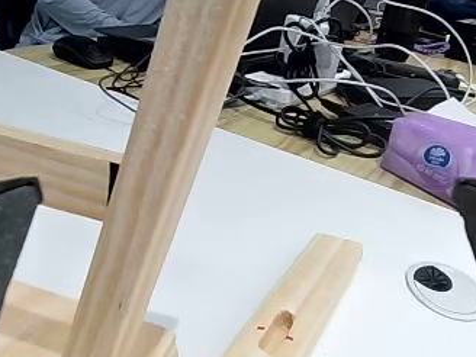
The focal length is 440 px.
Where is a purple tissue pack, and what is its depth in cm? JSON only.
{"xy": [431, 151], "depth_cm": 45.5}
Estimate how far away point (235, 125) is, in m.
0.555
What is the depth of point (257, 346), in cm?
23.5
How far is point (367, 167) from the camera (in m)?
0.504
